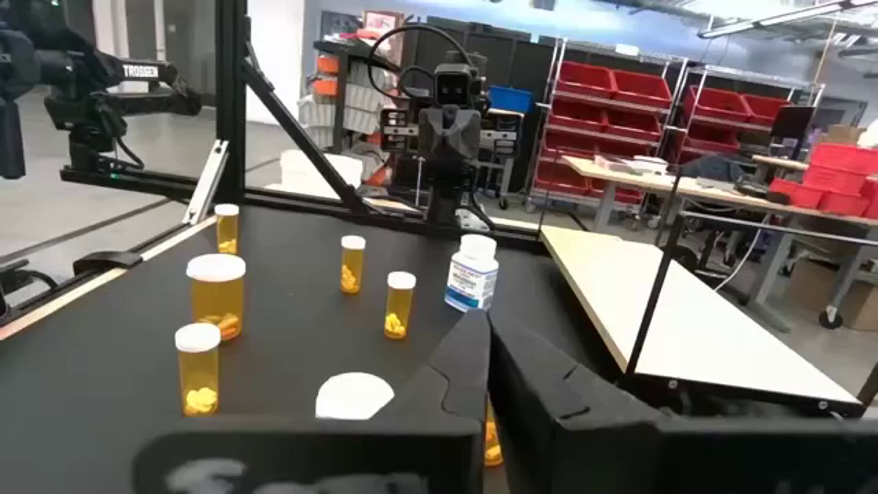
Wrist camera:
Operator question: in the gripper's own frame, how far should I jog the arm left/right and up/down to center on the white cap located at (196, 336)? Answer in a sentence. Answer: Shift 17.3 cm to the left and 10.2 cm down.
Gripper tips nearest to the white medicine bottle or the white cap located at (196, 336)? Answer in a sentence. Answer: Go with the white cap.
